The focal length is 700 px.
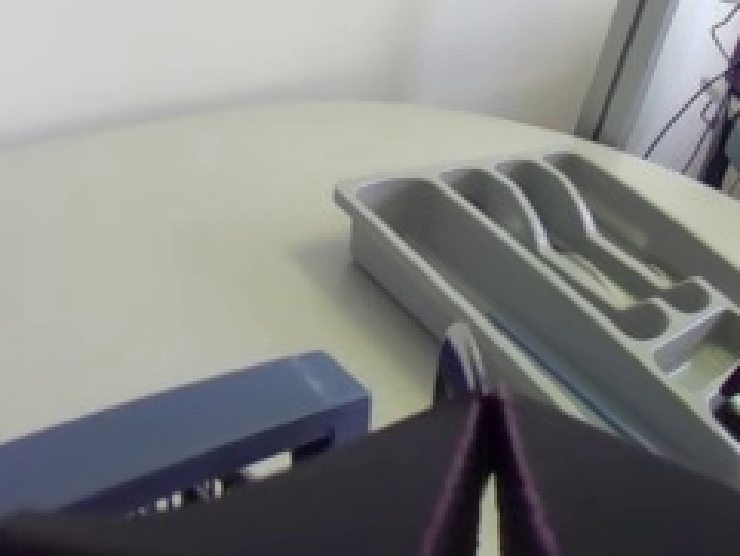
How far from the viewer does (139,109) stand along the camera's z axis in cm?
69.9

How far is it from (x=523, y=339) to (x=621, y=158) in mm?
439

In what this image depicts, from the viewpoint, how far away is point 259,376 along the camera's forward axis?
13.5 cm

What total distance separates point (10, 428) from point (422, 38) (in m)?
0.727

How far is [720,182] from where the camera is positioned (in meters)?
1.295

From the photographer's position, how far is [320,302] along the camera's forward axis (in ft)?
1.632

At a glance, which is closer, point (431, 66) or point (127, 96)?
point (127, 96)

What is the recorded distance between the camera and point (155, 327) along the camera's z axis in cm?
44.6

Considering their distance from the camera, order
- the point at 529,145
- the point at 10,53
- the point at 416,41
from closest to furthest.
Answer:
the point at 10,53 → the point at 529,145 → the point at 416,41

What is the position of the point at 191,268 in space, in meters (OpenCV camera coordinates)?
(-0.132, -0.006, 0.504)

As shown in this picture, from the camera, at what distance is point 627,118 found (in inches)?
33.20

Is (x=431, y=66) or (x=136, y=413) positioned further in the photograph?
(x=431, y=66)

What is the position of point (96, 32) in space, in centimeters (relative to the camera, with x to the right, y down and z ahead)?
(-27.6, -23.3, 61.9)

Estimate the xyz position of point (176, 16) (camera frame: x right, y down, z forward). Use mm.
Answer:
(-207, -262, 665)

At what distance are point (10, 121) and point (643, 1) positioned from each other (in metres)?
0.734

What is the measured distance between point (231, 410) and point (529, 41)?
1.029 metres

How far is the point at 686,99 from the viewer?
4.328 feet

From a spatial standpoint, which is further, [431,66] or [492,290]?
[431,66]

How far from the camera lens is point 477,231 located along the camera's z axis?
1.708 ft

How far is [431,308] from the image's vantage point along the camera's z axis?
0.467 m

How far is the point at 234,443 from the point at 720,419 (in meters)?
0.402

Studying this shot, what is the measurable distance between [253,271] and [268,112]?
301 millimetres

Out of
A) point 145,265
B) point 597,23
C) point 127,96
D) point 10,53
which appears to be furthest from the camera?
point 597,23
